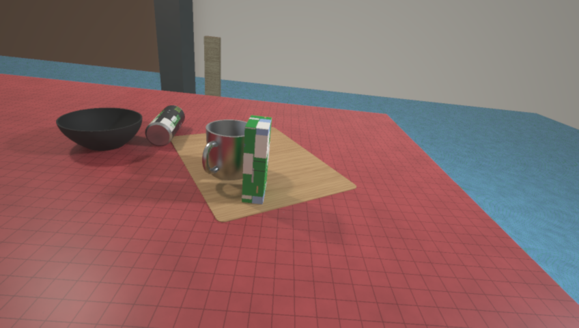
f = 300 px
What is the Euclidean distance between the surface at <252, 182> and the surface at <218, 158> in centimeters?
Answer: 9.2 cm
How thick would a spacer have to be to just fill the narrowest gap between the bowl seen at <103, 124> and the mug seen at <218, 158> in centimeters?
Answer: 15.7 cm
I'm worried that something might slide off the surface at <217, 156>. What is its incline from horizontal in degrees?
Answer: 87°
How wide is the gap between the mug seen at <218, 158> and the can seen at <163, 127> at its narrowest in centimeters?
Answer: 11.6 cm
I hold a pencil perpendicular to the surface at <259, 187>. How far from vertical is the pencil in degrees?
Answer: 90°
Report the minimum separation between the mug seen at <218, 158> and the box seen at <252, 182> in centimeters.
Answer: 1.7 cm
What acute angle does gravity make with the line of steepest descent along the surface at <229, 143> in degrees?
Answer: 1°
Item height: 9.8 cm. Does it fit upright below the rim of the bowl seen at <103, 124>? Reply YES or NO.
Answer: NO
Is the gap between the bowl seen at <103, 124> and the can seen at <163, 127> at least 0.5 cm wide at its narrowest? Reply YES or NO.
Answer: YES
